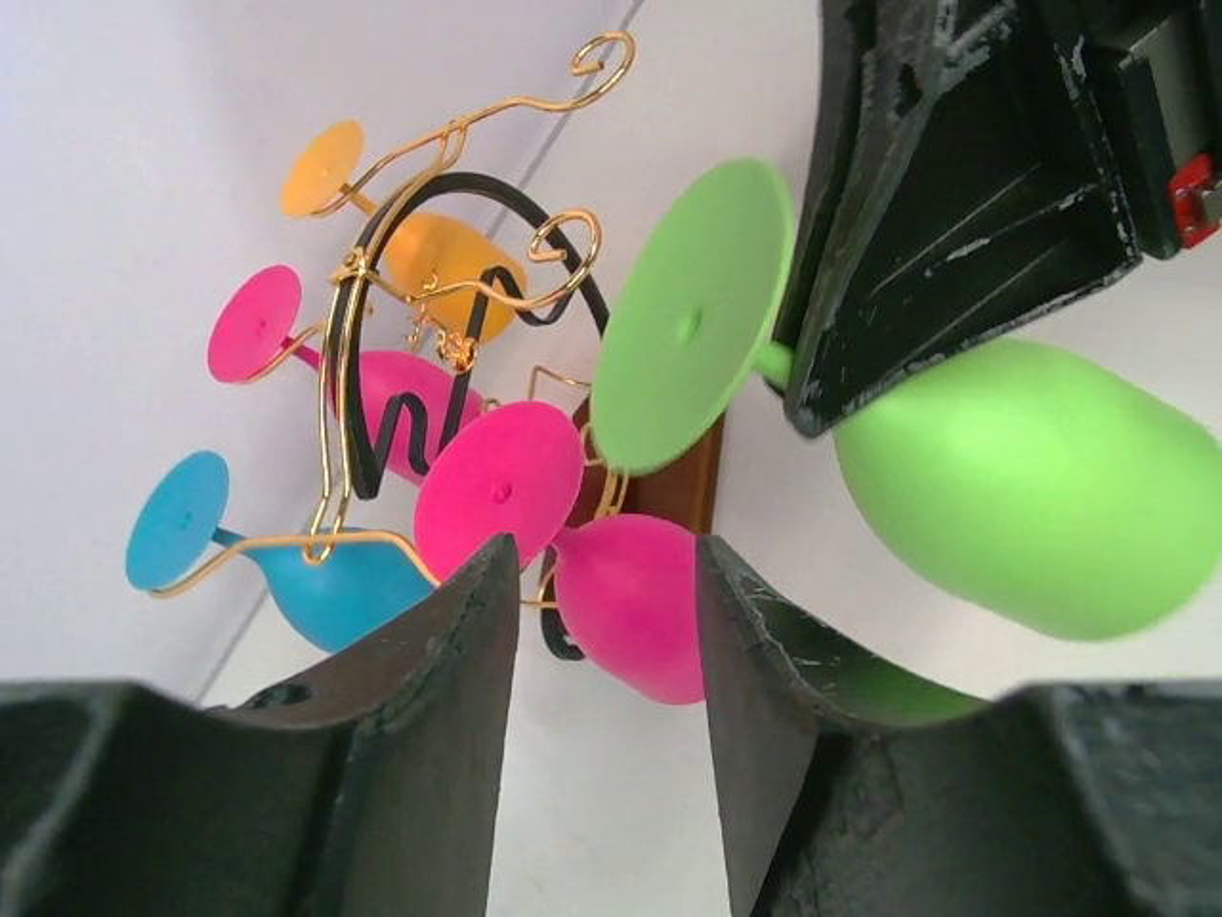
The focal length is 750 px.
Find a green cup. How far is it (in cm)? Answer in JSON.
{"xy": [1033, 482], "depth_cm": 18.8}
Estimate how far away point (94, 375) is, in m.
0.624
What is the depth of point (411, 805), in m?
0.070
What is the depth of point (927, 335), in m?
0.172
